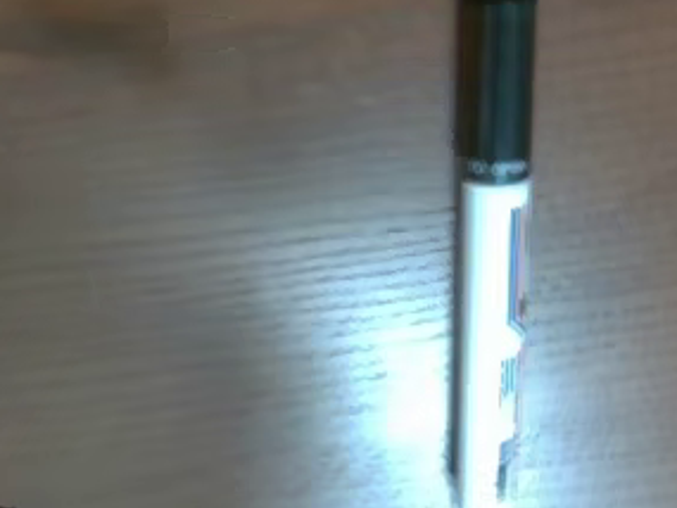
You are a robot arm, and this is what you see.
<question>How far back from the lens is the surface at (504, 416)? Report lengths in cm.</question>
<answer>about 18.0 cm</answer>
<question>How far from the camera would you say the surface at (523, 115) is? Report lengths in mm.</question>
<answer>about 156 mm</answer>
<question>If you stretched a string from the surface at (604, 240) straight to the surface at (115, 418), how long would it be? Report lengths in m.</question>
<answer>about 0.127 m</answer>
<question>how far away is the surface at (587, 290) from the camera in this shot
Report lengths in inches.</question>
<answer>about 7.2 in</answer>
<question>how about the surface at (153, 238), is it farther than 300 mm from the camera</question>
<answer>no</answer>
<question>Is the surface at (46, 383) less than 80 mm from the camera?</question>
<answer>no</answer>
